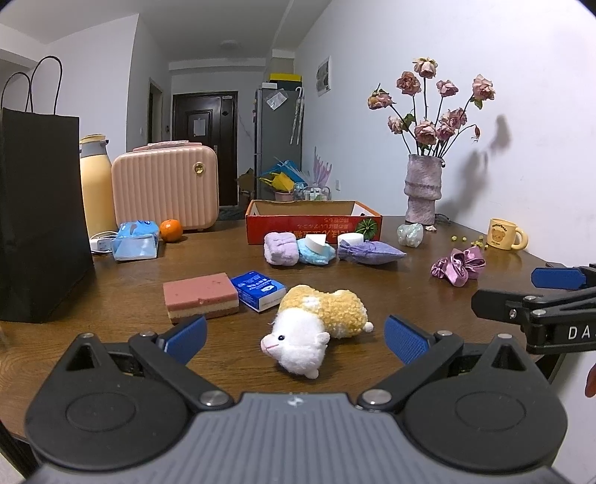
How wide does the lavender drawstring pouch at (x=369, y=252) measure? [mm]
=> Around 45 mm.
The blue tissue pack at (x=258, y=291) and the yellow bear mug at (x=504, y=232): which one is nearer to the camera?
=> The blue tissue pack.
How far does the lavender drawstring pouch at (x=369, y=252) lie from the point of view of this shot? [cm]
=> Around 51.9 cm.
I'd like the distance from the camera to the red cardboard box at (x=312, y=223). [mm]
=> Around 643 mm.
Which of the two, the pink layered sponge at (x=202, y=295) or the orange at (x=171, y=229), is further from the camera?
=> The orange.
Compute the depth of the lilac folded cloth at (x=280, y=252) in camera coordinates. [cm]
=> Around 50.5 cm.
